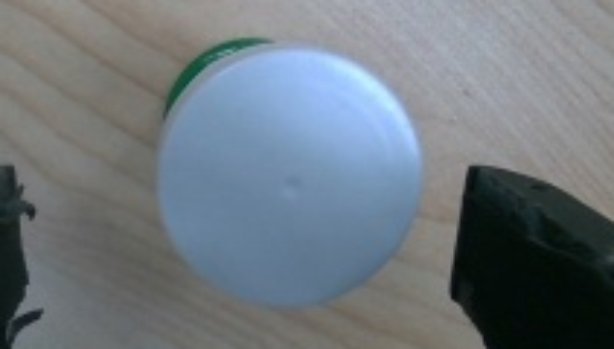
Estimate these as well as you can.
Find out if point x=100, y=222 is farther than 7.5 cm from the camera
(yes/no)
Yes
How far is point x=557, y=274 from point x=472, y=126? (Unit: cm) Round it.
~8 cm
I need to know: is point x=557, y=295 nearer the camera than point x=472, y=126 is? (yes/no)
Yes
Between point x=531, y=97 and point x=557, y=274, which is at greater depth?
Point x=531, y=97
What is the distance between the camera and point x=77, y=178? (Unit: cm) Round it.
~14 cm
